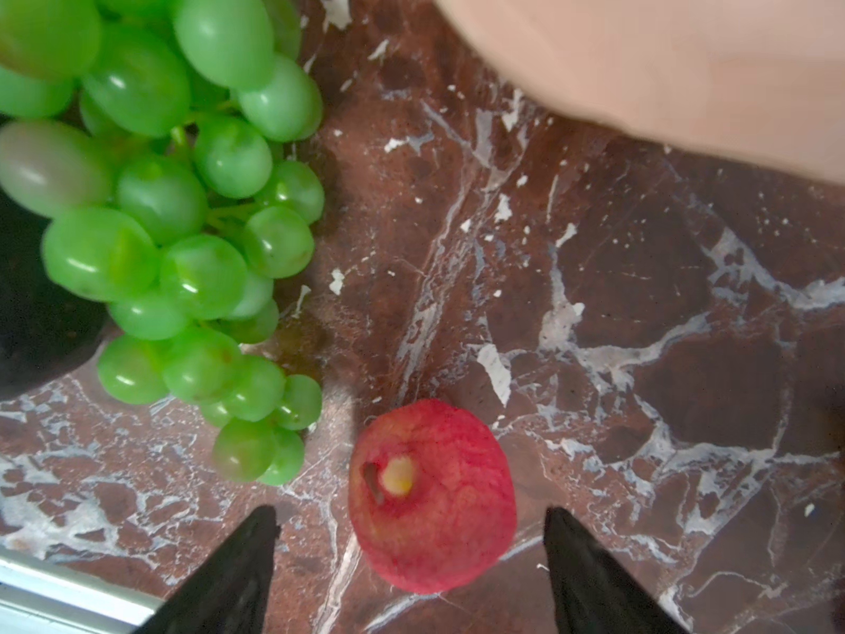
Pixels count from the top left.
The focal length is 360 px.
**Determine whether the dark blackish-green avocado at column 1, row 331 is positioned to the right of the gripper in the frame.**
nope

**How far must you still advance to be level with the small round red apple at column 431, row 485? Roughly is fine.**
1 centimeter

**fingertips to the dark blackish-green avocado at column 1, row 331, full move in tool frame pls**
8.7 centimeters left, 5.0 centimeters up, 0.8 centimeters forward

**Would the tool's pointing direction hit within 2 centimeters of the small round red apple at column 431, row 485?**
yep

